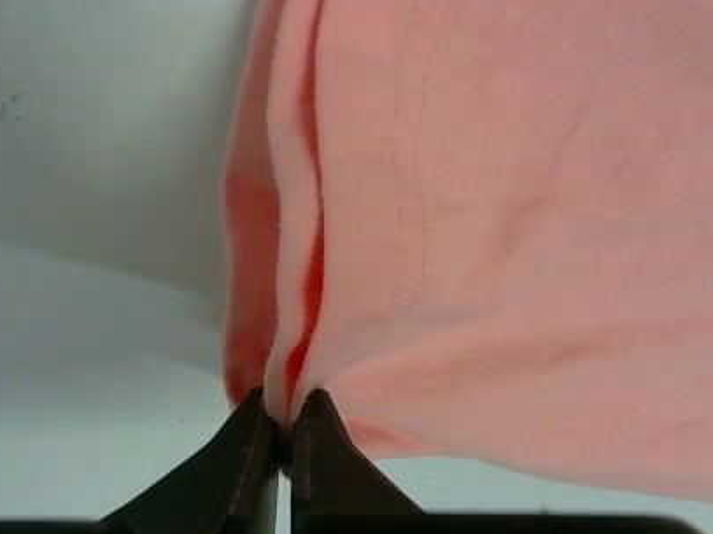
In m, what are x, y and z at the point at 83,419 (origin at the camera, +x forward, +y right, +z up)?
(0.168, -0.070, -0.039)

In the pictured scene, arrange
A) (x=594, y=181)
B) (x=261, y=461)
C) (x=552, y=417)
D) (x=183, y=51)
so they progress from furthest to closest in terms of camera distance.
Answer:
(x=552, y=417) > (x=594, y=181) > (x=183, y=51) > (x=261, y=461)

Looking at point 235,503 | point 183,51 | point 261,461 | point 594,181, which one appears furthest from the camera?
point 594,181

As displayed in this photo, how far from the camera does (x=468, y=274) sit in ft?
0.515

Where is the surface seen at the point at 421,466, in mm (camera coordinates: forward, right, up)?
(197, 19, -58)

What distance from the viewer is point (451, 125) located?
0.145 meters

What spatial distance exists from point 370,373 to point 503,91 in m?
0.069

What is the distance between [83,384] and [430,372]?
8.5 cm

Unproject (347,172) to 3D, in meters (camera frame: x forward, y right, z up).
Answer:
(0.144, -0.002, 0.020)

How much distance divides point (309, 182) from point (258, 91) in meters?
0.021

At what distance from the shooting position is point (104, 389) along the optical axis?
165 mm

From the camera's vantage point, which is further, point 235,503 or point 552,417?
point 552,417

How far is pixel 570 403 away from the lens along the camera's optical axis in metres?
0.184

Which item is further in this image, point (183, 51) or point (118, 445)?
point (118, 445)

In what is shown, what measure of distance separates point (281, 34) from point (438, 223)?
0.168ft

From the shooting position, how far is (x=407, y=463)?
0.195m

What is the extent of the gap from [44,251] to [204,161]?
0.040 metres

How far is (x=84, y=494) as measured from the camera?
0.181m

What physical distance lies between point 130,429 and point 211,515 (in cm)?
10.6

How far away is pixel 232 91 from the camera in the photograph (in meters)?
0.135

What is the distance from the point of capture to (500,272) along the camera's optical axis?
15.9cm

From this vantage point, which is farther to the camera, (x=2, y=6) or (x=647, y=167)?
(x=647, y=167)

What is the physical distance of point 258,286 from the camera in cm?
15.3
